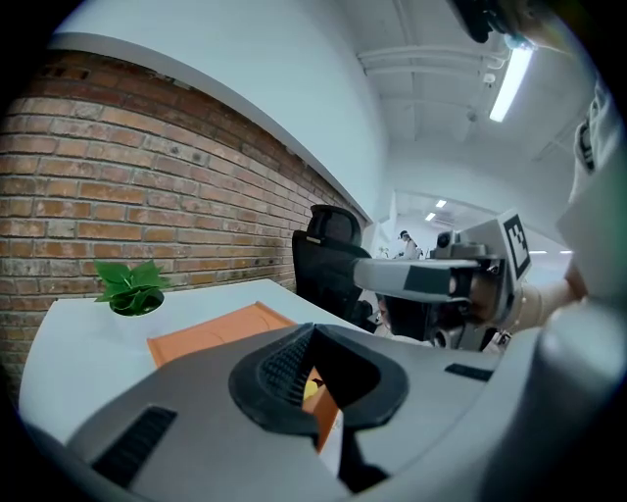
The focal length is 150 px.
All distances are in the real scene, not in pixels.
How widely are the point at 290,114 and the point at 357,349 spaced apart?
822mm

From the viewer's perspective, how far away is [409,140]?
83.88 inches

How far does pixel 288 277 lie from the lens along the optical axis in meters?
1.07

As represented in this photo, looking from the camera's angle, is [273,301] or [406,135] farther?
[406,135]

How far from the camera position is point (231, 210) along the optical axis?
1.953 ft

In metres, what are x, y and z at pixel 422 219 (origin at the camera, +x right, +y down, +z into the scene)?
(3.366, -0.928, 3.866)

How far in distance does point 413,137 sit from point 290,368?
3421 millimetres

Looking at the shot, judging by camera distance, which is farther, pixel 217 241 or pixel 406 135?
pixel 406 135

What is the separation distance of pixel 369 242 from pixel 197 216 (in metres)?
2.54

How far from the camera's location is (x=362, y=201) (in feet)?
5.45

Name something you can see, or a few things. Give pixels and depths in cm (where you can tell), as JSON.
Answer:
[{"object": "knife", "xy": [311, 390]}, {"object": "box", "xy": [211, 332], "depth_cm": 20.4}]

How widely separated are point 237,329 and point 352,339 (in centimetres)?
24.6

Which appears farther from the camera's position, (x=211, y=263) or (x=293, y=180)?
(x=293, y=180)

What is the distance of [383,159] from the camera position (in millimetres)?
2091

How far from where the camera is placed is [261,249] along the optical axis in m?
0.80

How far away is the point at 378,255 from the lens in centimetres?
324.1

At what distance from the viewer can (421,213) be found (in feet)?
12.72

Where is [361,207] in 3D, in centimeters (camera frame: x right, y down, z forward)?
(58.8, -50.3, 168.0)
